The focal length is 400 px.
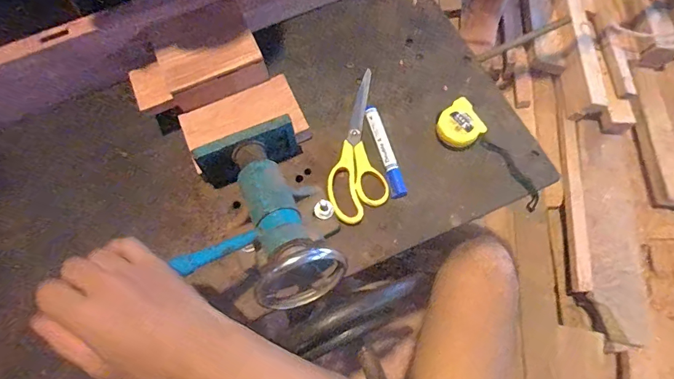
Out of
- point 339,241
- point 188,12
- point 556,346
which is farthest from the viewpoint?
point 556,346

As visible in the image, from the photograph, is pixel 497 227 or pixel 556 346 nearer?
pixel 556 346

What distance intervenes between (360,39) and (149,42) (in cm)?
30.8

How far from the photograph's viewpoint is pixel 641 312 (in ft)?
3.279

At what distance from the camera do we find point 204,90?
531mm

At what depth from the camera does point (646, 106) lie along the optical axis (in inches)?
47.82

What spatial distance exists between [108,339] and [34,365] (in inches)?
9.98

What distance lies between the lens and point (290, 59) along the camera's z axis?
601mm

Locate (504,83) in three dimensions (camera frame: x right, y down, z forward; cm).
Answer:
(51.4, -32.5, 123.0)

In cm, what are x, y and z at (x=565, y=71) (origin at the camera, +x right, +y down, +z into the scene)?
(69.4, -35.8, 121.8)

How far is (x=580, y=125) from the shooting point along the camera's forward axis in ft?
3.834

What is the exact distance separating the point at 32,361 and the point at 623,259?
1.235m

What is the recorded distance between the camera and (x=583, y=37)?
1.189 metres

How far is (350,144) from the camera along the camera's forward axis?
1.798 feet

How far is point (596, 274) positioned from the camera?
39.66 inches

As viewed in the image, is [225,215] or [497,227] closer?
[225,215]

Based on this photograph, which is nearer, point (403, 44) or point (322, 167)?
point (322, 167)

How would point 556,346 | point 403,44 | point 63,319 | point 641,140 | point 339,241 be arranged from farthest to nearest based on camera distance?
point 641,140 > point 556,346 > point 403,44 > point 339,241 > point 63,319

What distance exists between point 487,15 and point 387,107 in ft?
2.460

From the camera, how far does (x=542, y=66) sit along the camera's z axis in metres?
1.249

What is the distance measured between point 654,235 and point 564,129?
0.373 m

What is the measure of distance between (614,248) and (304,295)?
97.7 centimetres

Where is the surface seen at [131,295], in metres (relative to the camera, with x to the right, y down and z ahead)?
(-0.157, 0.081, 0.306)
